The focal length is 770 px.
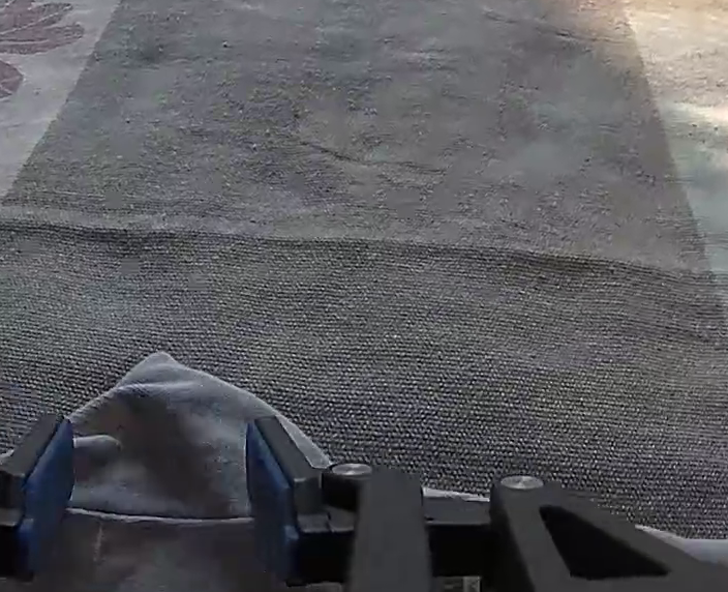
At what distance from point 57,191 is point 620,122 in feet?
0.708

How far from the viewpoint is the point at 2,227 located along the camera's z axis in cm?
23.3

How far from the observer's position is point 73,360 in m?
0.200

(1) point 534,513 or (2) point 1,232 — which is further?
(2) point 1,232

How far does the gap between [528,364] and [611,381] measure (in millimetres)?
25

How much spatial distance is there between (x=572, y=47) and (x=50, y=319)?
248 millimetres

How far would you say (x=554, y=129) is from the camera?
11.12 inches

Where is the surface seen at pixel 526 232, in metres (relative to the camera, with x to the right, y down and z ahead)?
(0.053, -0.020, 0.246)

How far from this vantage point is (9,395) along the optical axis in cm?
19.1

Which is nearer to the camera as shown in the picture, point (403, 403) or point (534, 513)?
point (534, 513)

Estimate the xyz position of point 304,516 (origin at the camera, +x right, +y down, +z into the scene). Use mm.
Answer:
(-7, 29, 100)

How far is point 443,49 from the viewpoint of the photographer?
1.031ft

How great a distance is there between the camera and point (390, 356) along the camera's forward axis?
0.689 feet

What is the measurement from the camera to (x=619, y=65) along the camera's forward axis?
12.53 inches

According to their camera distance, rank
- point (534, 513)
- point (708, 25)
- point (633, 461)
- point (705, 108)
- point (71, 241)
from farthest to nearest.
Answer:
point (708, 25)
point (705, 108)
point (71, 241)
point (633, 461)
point (534, 513)

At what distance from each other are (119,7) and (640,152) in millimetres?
237

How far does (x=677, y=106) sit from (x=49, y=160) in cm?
25.5

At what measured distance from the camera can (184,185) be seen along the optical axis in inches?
9.82

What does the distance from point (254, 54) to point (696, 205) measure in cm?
18.4

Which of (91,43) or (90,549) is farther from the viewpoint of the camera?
(91,43)

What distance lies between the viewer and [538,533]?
84mm

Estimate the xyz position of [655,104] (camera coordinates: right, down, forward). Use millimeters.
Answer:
(126, -76, 302)

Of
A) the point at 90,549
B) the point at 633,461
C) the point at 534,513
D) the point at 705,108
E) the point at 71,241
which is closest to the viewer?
the point at 534,513
